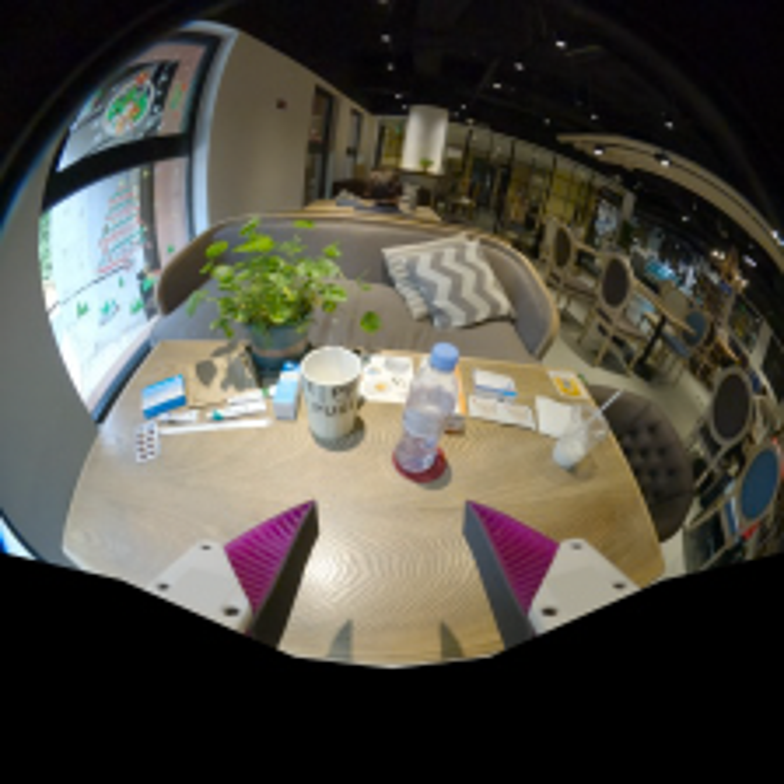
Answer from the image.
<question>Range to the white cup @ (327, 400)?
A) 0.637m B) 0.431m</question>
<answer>B) 0.431m</answer>
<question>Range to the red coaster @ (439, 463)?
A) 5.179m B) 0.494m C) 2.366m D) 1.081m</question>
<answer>B) 0.494m</answer>
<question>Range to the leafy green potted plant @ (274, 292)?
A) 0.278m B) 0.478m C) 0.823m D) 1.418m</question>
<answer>B) 0.478m</answer>
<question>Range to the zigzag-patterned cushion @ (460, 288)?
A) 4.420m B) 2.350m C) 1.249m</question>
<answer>C) 1.249m</answer>
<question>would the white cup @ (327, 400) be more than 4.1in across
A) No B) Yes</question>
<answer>A) No</answer>
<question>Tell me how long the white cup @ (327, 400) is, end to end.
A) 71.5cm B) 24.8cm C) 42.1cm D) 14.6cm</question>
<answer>D) 14.6cm</answer>
